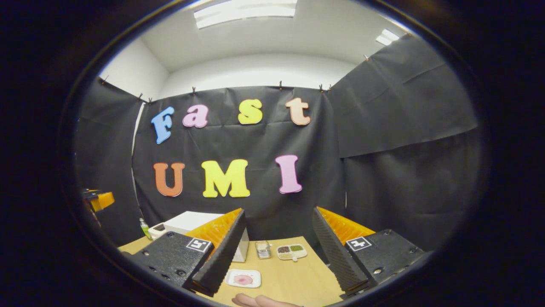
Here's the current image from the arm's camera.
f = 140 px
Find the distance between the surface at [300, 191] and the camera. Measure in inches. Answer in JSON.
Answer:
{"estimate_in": 37.6}
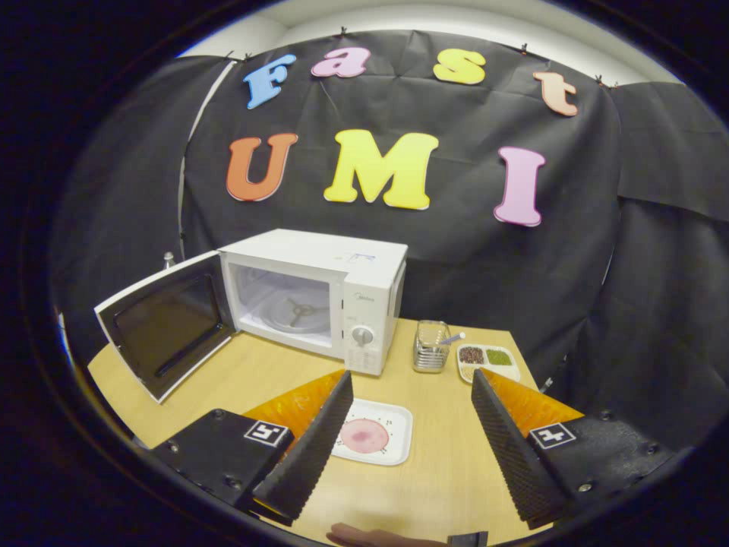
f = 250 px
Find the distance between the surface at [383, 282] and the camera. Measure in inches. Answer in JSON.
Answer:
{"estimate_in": 17.1}
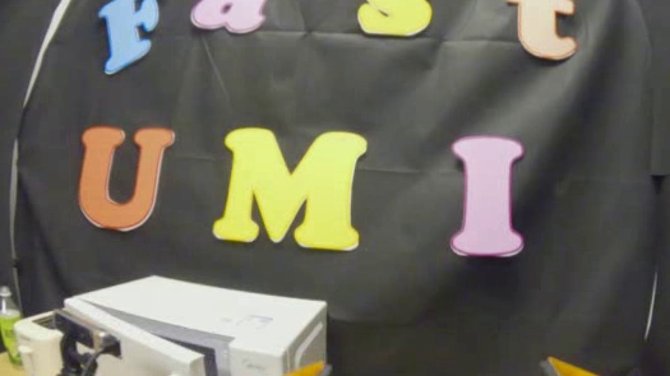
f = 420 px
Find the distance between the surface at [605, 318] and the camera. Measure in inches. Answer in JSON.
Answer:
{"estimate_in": 29.7}
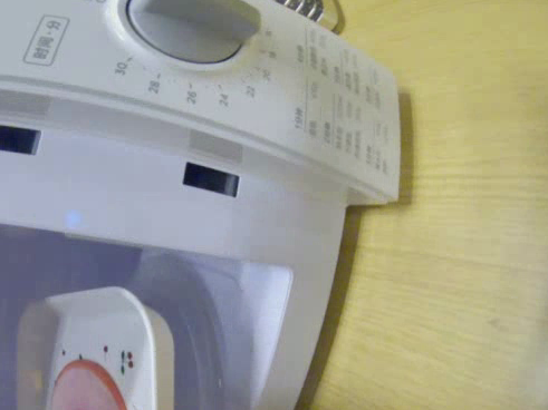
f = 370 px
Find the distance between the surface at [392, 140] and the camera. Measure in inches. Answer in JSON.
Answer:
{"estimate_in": 6.5}
